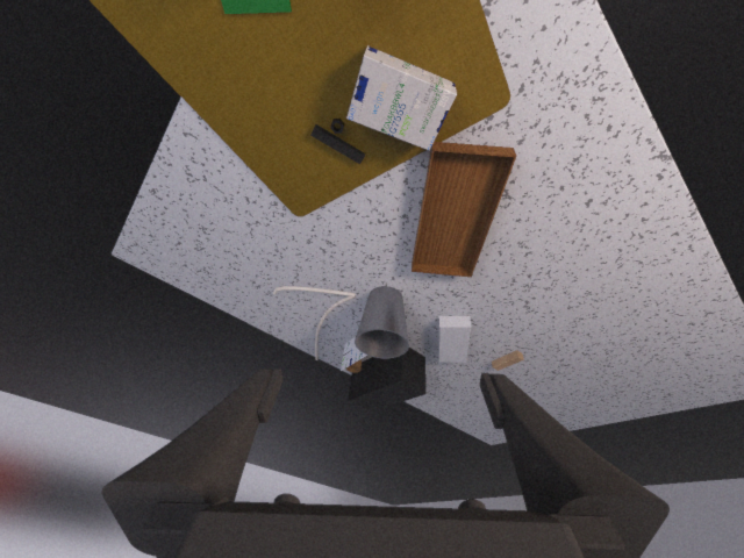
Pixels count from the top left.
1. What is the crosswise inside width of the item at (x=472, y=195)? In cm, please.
8
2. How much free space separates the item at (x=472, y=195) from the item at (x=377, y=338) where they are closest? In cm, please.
6
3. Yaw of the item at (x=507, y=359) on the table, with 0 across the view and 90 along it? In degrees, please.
55
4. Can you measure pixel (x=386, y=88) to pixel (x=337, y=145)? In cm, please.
9
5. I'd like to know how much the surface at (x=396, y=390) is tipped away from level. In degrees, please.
1
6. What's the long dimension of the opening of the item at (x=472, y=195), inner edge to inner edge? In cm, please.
18
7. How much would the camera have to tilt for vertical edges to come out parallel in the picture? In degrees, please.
42
